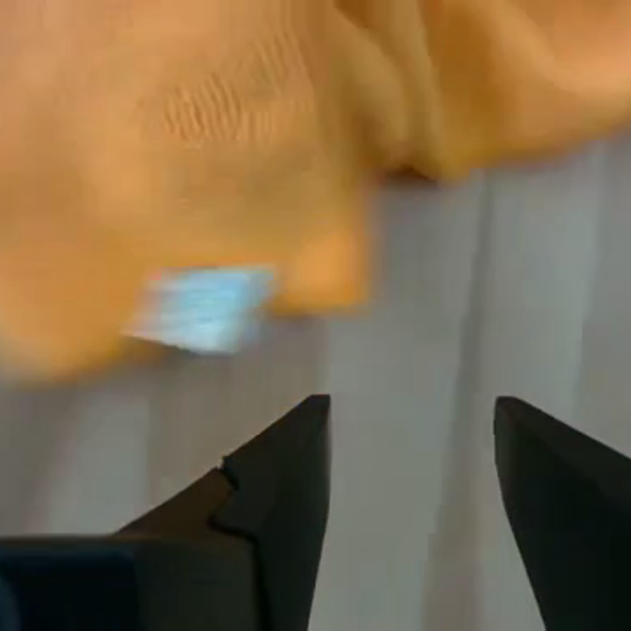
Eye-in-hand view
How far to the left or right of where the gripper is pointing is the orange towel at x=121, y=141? 6.4 cm to the left
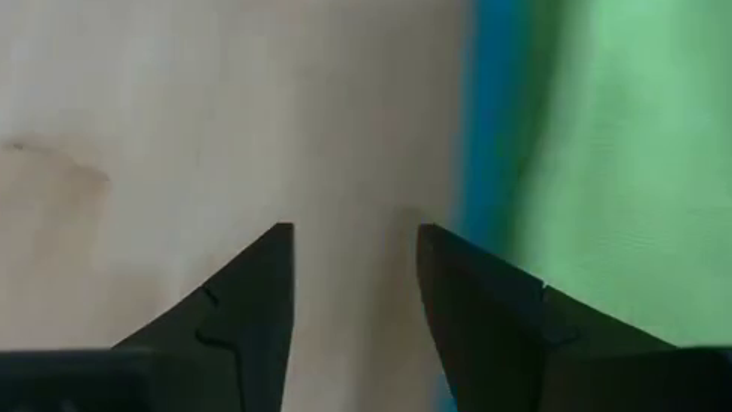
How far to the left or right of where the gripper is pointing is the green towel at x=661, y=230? 8.3 cm to the right
